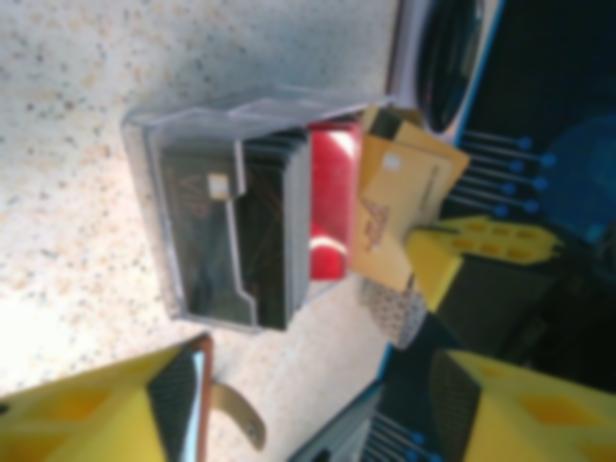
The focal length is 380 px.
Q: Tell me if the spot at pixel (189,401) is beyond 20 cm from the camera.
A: No
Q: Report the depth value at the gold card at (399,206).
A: About 19.6 cm
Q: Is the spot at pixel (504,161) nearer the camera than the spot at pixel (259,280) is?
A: No
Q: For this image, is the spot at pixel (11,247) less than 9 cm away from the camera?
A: No
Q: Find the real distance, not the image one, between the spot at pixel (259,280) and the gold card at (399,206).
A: About 8.3 cm
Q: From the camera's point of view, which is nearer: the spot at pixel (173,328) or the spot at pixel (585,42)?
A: The spot at pixel (173,328)
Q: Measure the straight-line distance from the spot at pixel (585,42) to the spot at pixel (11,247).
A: About 72.2 cm
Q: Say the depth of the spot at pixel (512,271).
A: About 15.1 cm
